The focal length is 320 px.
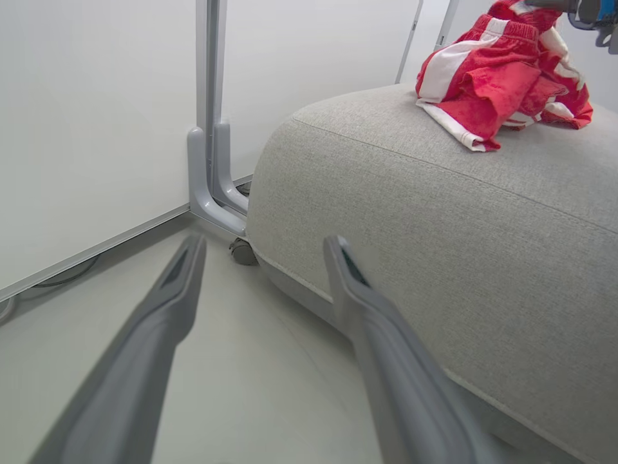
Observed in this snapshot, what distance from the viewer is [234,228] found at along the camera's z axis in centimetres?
64.4

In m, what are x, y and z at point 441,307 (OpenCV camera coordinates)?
(0.141, 0.081, 0.356)

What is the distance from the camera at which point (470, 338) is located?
1.150 ft

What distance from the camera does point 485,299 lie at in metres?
0.327

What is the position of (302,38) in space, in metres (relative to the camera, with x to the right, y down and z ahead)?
(-0.016, -0.468, 0.743)

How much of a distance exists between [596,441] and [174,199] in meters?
0.686

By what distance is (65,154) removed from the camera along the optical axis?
0.399 m

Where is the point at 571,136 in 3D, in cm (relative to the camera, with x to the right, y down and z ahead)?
(31.2, -11.4, 39.4)

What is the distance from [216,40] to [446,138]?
441 mm

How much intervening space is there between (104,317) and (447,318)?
507 millimetres

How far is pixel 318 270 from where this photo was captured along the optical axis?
1.443 ft

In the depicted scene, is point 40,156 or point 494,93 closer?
point 494,93

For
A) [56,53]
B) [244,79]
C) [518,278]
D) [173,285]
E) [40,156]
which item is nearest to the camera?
[173,285]

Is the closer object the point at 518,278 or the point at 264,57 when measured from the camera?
the point at 518,278

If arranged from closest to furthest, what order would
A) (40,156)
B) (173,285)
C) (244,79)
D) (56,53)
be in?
(173,285)
(56,53)
(40,156)
(244,79)

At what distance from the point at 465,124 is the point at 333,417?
404 millimetres

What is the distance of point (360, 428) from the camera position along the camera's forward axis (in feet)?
1.426

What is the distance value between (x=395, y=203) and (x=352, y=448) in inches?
12.51

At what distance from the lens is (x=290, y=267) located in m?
0.473

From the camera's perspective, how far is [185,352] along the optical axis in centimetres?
46.9

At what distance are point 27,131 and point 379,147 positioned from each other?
433mm

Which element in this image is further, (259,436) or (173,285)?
(259,436)

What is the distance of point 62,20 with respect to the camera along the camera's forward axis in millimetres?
329
